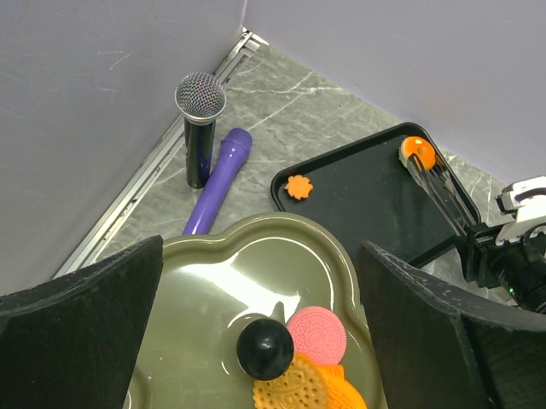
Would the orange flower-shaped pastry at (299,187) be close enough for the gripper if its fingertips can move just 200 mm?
No
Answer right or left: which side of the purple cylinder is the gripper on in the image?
right
